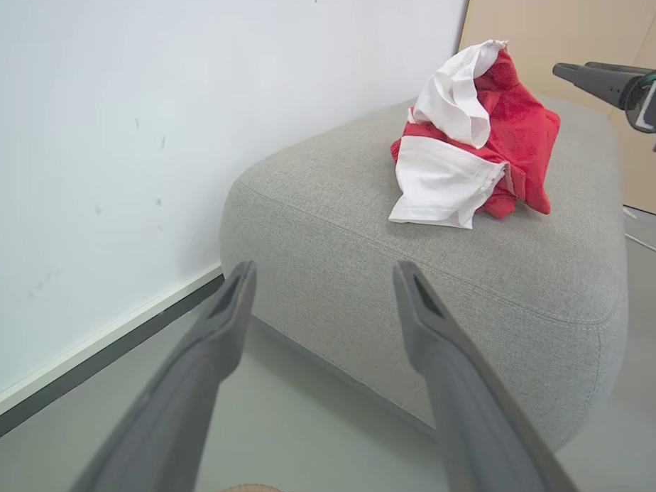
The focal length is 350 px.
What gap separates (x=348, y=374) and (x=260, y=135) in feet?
1.59

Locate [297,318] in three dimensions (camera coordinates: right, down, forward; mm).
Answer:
(-43, 105, 489)

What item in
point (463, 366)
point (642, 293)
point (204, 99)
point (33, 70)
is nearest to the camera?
point (463, 366)

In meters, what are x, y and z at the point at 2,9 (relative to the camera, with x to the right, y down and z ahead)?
(-0.329, -0.240, 0.326)

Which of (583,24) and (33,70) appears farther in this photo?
(583,24)

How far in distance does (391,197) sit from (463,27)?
1.02 meters

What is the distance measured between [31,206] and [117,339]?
26.3 centimetres

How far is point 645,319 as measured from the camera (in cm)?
75.9

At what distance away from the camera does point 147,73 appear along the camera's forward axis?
47.1 centimetres

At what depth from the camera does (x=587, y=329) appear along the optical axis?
332 mm

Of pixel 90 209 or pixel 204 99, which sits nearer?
pixel 90 209

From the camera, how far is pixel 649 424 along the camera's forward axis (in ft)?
1.80

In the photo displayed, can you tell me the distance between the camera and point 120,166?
19.13 inches

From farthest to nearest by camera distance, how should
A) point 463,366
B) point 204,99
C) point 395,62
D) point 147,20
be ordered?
point 395,62 → point 204,99 → point 147,20 → point 463,366

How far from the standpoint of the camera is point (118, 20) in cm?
41.8

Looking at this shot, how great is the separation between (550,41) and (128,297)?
1.29 m

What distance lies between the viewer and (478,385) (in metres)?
0.08

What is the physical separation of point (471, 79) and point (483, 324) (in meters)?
0.26

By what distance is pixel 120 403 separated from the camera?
52.6 cm

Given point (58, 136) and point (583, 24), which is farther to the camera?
point (583, 24)

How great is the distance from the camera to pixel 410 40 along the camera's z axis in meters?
1.03

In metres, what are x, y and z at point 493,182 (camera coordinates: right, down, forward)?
(0.181, -0.068, 0.374)

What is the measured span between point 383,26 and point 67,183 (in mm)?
821
